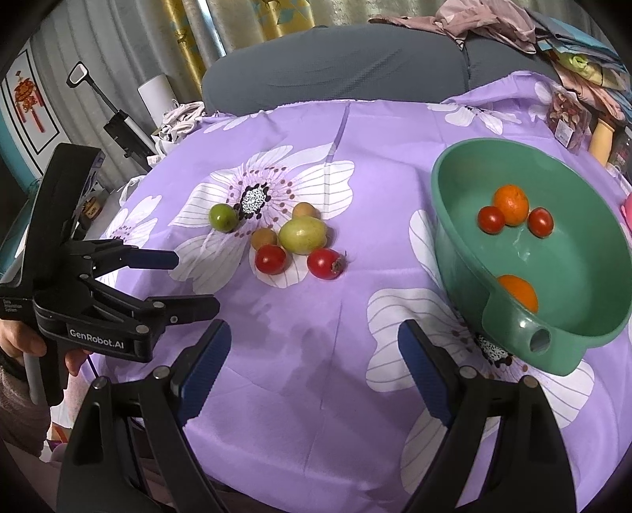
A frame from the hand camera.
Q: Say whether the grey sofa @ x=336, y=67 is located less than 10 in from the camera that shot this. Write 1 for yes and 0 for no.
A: 0
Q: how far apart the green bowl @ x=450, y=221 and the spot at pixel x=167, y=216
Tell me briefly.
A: 14.8 in or so.
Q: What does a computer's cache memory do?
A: It keeps frequently used data close to the processor so it can be reached faster.
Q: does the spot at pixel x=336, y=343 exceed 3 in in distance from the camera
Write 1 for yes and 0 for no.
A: 1
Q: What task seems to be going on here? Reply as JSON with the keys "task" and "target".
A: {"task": "sorting or gathering small fruits and tomatoes", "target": "green container"}
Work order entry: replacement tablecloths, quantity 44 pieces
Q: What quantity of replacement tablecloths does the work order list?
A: The work order lists 44 pieces.
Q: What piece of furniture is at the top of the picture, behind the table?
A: A grey sofa
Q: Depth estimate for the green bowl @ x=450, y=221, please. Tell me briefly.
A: Estimated at 4.6 in.
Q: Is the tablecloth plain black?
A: No, it's purple with flowers
